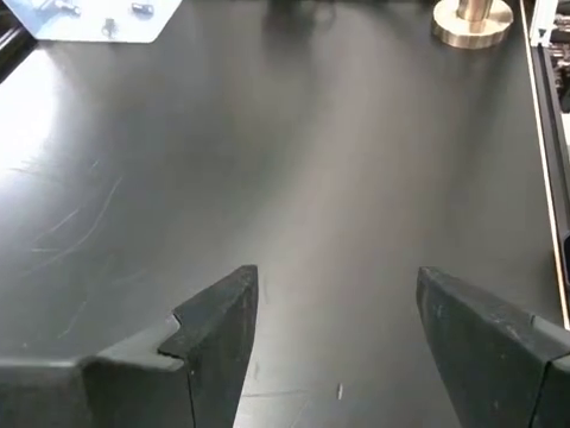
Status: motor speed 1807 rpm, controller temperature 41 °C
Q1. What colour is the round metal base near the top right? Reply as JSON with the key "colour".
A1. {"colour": "gold"}

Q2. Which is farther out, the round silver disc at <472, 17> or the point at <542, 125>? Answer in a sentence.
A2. The farther one is the round silver disc at <472, 17>.

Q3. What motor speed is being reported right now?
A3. The reported motor speed is 1807 rpm.

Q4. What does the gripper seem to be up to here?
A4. It seems to be hovering open over a mostly empty tabletop, not holding anything yet.

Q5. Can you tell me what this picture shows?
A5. Two dark gripper fingers reach over a scratched, shiny dark surface, with a pale tray holding small metallic items at the top left and a round metal base at the top right.

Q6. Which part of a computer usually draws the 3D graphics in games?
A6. The graphics card (GPU)

